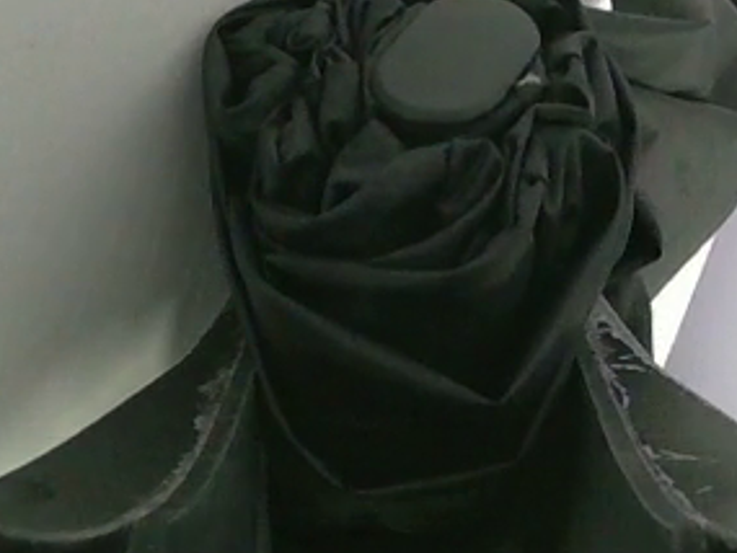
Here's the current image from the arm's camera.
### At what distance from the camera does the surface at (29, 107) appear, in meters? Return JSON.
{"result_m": 0.104}

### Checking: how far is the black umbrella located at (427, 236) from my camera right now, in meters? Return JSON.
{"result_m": 0.113}

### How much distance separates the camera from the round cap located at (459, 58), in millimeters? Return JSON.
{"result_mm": 117}

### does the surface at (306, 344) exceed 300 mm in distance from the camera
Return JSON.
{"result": false}

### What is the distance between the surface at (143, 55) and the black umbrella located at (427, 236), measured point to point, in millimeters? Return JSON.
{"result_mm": 38}

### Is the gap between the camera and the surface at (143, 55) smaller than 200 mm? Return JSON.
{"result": true}

